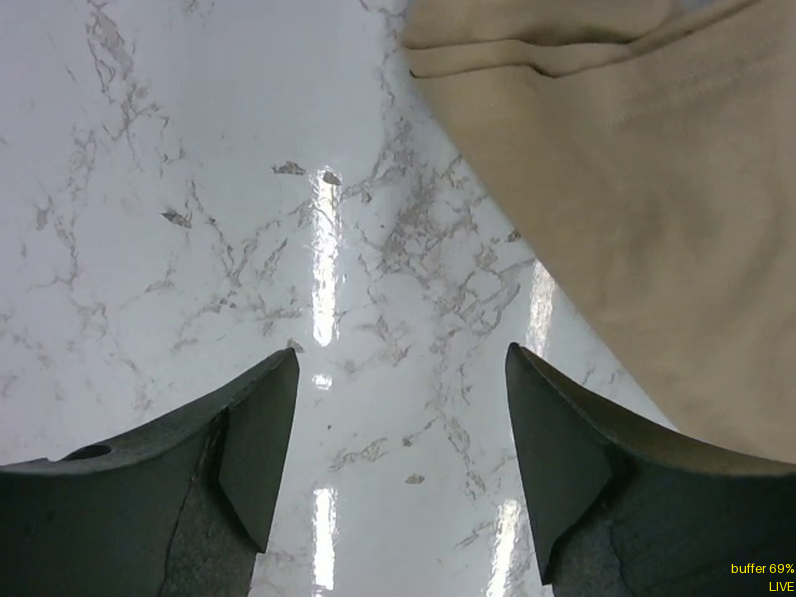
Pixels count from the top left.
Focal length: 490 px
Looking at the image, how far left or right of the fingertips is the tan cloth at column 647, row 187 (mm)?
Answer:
right 108 mm
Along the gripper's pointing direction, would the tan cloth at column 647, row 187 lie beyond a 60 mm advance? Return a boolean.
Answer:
true
